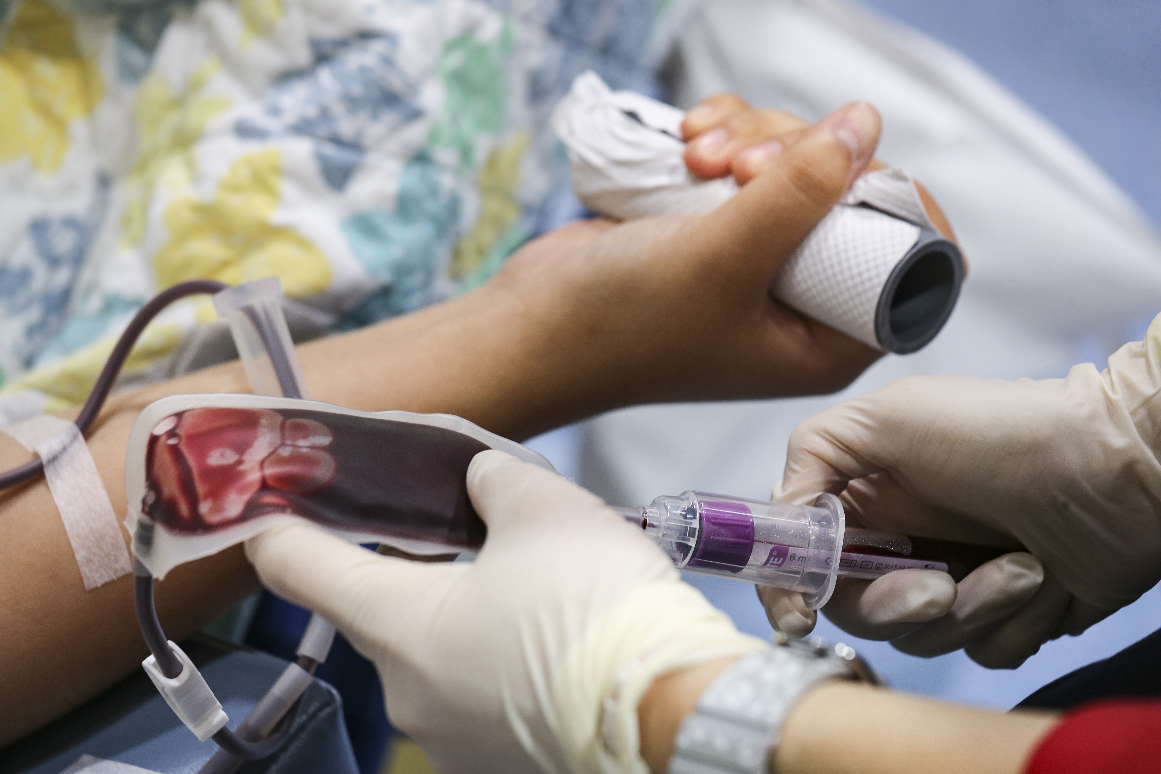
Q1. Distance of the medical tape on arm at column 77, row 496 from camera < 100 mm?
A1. no

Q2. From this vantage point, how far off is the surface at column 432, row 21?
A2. 16.3 in

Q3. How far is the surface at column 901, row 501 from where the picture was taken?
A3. 11.8 in

